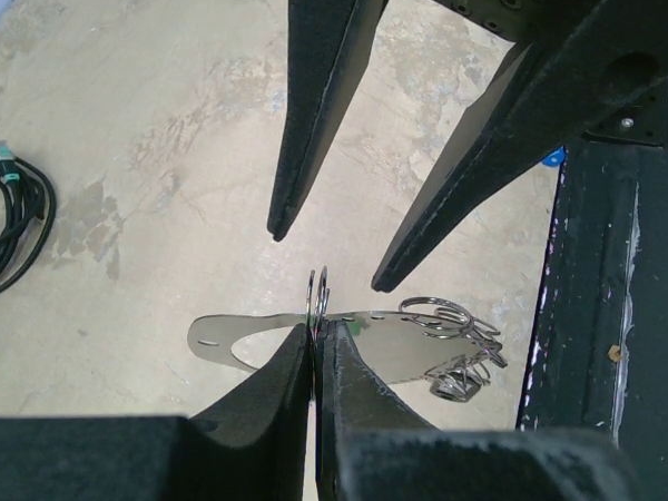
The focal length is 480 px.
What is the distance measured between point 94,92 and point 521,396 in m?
0.54

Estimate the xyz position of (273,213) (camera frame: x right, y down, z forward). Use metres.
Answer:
(-0.016, -0.010, 0.124)

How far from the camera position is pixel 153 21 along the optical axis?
0.58 metres

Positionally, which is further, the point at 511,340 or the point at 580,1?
the point at 511,340

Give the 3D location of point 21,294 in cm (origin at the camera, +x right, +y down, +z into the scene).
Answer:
(-29.3, 4.1, 45.4)

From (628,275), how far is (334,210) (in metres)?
0.25

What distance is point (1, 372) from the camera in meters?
0.42

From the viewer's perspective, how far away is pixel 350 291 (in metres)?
0.41

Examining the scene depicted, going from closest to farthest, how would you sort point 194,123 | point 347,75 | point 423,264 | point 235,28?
point 347,75 < point 423,264 < point 194,123 < point 235,28

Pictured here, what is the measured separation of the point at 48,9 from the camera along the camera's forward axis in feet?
2.04

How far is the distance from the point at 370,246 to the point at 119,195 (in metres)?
0.26

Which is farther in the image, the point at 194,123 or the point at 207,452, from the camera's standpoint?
the point at 194,123

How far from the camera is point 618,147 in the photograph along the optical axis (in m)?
0.42

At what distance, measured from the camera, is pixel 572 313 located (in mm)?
367

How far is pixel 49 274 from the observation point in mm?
459

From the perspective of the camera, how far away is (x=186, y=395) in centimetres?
39.1

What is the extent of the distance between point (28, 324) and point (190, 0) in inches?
16.25

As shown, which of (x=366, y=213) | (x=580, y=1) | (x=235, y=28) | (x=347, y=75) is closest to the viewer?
(x=580, y=1)

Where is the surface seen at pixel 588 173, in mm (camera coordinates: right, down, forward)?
(224, -68, 412)

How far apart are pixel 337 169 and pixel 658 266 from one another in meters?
0.28

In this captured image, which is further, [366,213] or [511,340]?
[366,213]

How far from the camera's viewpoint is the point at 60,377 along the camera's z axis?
415mm

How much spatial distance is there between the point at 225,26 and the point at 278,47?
78 mm
